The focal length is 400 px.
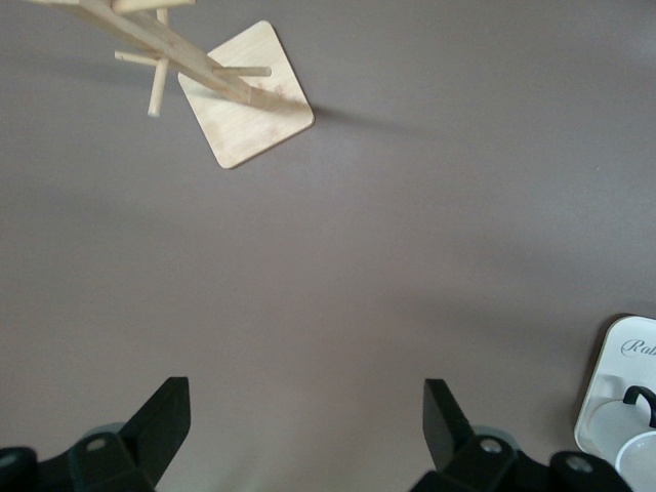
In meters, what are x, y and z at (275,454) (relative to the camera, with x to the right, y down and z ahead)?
(-0.095, 0.346, 0.670)

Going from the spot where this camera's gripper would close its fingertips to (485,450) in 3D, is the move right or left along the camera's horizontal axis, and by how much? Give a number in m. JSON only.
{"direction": "right", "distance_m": 0.050}

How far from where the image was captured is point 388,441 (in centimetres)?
63.6

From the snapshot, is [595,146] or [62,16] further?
[62,16]

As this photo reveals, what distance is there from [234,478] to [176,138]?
58.0 cm

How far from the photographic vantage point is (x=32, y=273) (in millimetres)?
684

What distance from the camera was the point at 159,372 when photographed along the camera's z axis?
2.224 feet

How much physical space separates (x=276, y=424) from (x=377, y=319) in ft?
0.830

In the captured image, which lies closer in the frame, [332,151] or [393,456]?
[332,151]

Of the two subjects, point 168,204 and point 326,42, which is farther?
point 168,204

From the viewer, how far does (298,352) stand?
25.01 inches

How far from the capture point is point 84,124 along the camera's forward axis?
0.629 metres

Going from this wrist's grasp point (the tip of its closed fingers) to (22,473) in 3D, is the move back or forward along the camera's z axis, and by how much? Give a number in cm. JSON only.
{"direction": "back", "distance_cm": 6.9}

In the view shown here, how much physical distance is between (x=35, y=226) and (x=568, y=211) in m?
0.841

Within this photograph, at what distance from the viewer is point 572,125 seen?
530 mm

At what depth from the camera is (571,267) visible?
55.7 cm

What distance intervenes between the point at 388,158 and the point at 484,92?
15.4 centimetres

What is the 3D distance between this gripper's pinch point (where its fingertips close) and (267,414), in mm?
548

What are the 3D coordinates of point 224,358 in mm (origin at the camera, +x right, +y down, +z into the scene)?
(-176, 178, 656)

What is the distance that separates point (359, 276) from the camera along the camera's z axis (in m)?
0.603

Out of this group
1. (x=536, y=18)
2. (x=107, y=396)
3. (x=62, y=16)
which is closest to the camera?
(x=536, y=18)

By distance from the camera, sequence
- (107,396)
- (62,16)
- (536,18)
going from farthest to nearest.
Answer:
(107,396) → (62,16) → (536,18)

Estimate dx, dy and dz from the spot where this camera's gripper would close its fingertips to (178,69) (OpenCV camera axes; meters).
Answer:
(-0.144, -0.246, 0.236)

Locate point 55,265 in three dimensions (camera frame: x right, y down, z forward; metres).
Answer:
(-0.472, 0.027, 0.675)

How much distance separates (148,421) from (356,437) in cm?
59.1

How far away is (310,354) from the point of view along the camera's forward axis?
0.633 metres

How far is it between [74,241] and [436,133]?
608 mm
